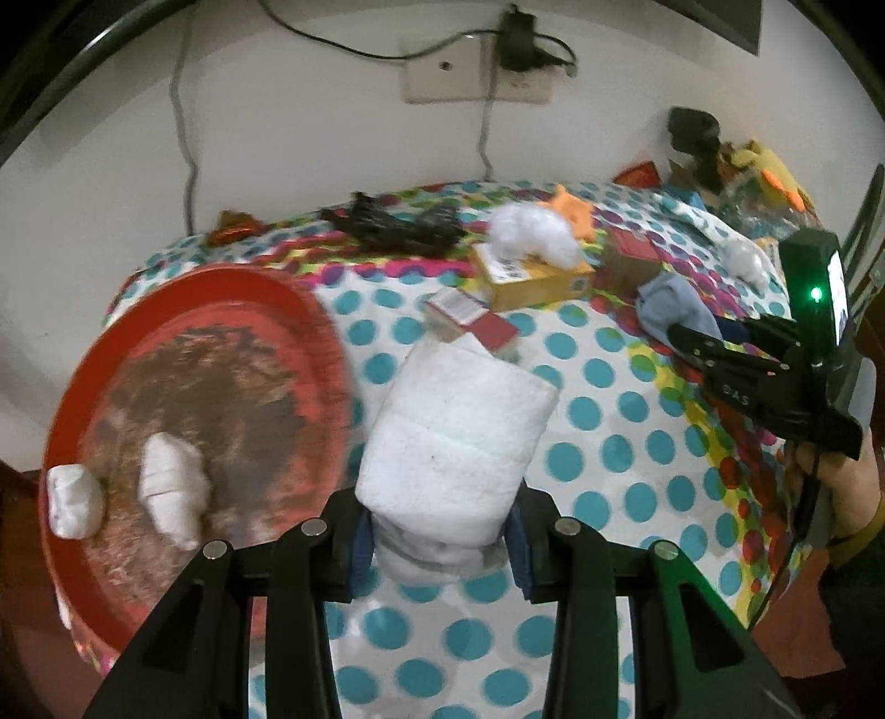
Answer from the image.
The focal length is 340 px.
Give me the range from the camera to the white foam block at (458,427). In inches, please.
About 3 in

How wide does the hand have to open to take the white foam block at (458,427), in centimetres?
About 4 cm

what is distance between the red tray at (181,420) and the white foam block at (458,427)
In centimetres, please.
About 24 cm

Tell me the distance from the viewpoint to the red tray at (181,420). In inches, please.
About 8 in

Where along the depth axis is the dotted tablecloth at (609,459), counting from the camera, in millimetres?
About 184 mm

